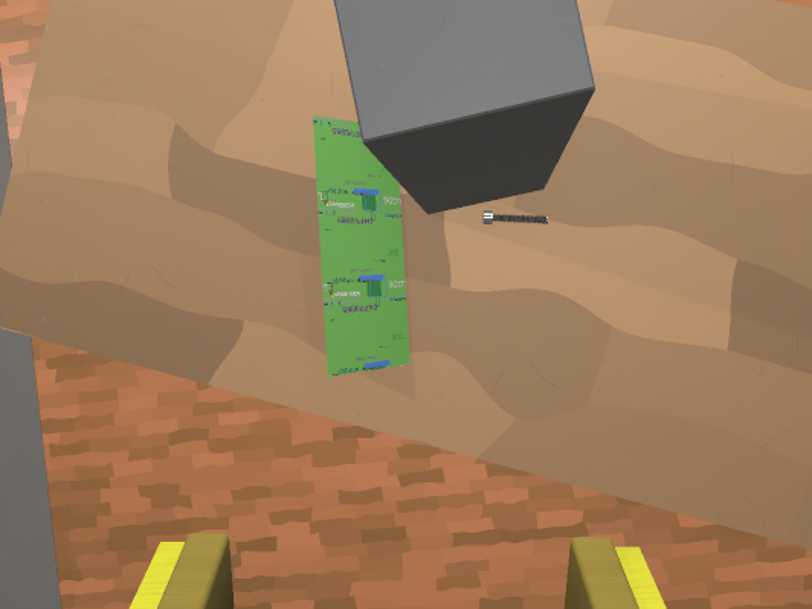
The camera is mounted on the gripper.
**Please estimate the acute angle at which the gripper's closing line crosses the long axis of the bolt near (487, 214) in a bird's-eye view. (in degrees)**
~3 degrees

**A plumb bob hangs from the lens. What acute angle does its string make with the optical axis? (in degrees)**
~7 degrees

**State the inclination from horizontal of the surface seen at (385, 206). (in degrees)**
~53 degrees

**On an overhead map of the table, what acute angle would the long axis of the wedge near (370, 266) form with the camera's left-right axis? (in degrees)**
~87 degrees

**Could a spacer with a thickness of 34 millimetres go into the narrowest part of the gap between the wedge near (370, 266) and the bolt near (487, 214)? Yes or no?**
yes

